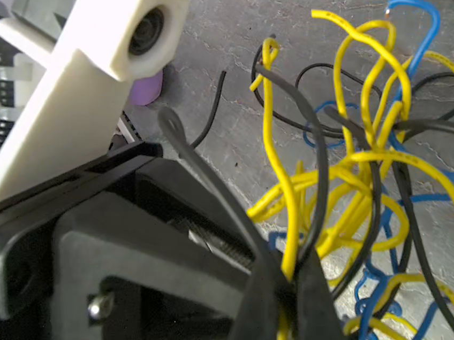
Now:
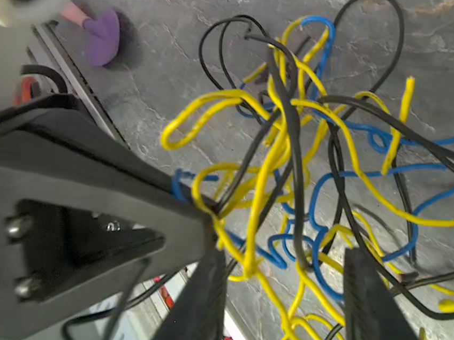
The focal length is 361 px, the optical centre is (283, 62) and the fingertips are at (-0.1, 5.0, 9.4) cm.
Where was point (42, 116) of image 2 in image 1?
[144, 166]
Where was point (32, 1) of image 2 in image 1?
[143, 55]
